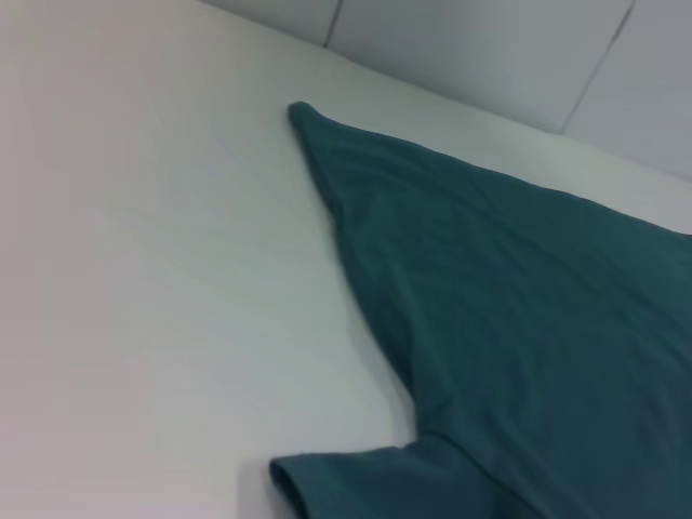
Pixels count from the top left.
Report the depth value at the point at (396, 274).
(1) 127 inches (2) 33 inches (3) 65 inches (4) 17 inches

4

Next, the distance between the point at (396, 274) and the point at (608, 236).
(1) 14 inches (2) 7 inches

1

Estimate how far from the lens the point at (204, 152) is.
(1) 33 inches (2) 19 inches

2

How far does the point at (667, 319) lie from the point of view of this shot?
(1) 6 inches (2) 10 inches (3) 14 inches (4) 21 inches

4

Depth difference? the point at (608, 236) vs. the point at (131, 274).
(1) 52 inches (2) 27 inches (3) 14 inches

3

